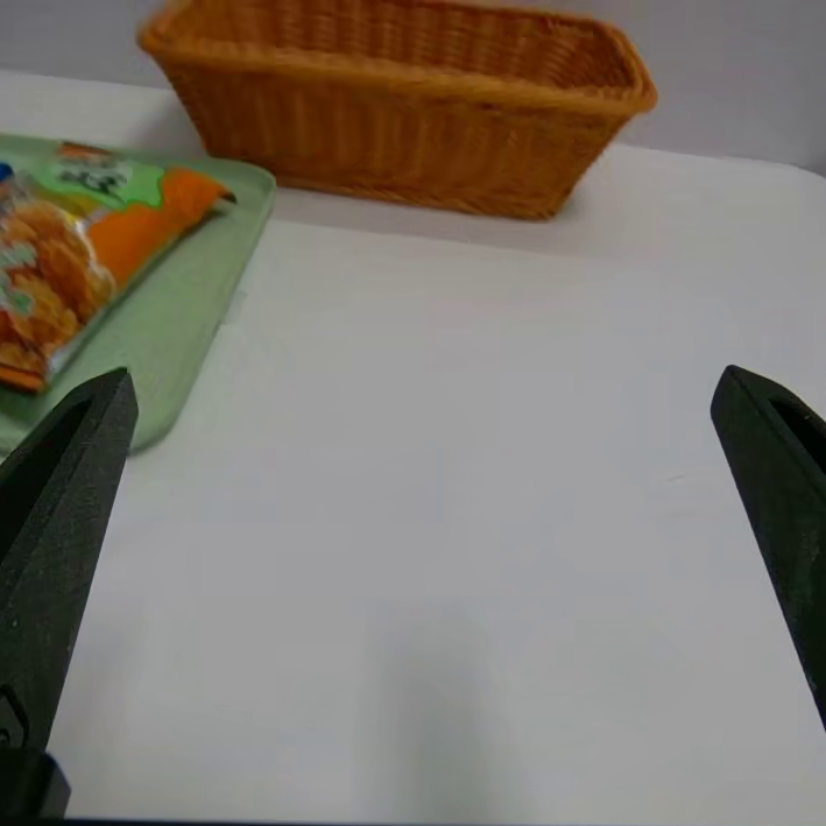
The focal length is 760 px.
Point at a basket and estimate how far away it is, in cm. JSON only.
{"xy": [430, 103], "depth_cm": 40.7}
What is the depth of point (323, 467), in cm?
29.3
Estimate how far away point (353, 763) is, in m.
0.207
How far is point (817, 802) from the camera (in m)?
0.209
